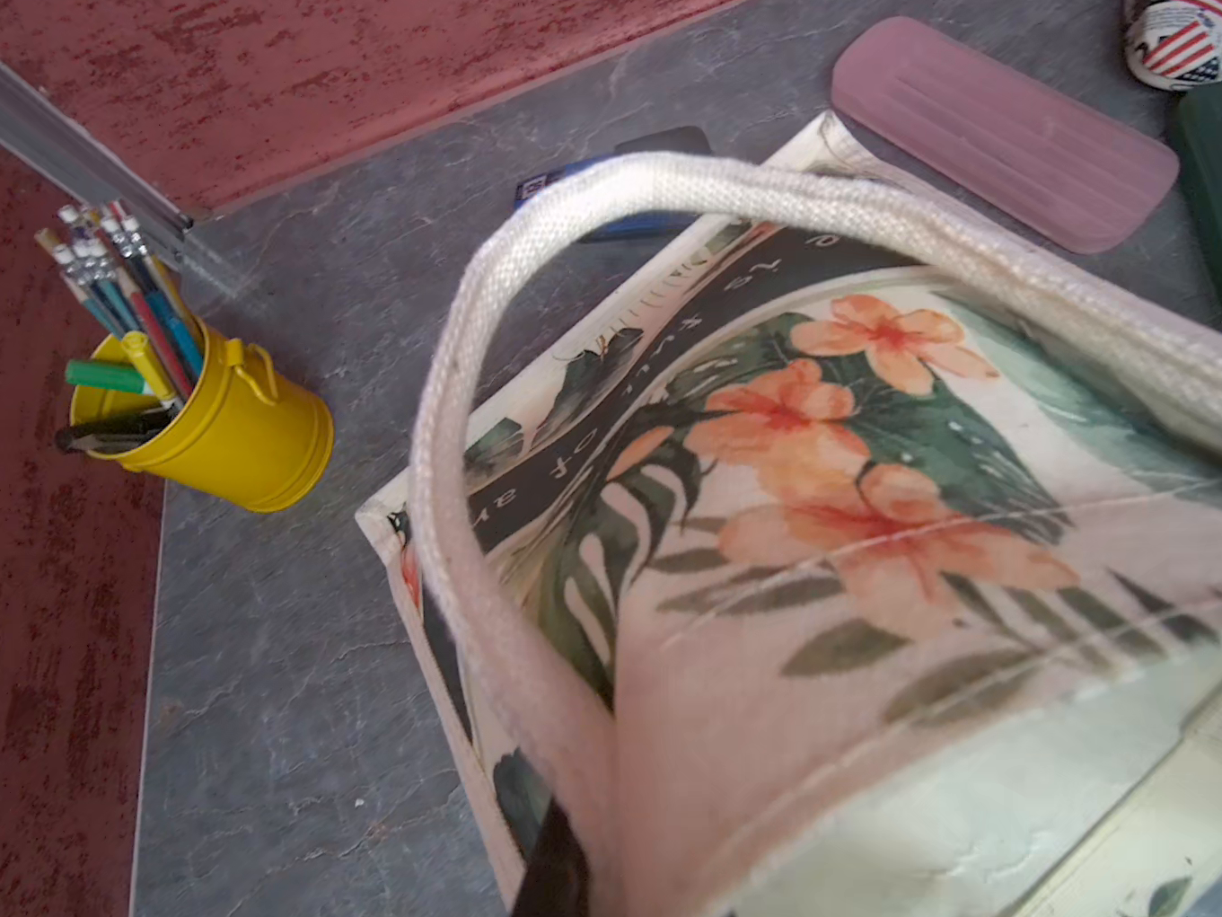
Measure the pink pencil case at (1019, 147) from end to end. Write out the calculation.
True span ≈ 21.8 cm
Edge pixels: (840, 58), (1150, 213)
Span in the image = √((1150 − 840)² + (213 − 58)²) = 347 px
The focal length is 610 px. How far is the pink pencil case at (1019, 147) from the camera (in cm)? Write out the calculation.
Depth = focal length × true span ÷ span in the image = 610 × 21.8 ÷ 347 = 38.3 cm
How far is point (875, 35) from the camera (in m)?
0.435
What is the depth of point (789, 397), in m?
0.132
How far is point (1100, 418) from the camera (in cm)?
12.3
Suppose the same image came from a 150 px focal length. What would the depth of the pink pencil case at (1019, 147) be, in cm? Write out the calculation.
Depth = focal length × true span ÷ span in the image = 150 × 21.8 ÷ 347 = 9.4 cm
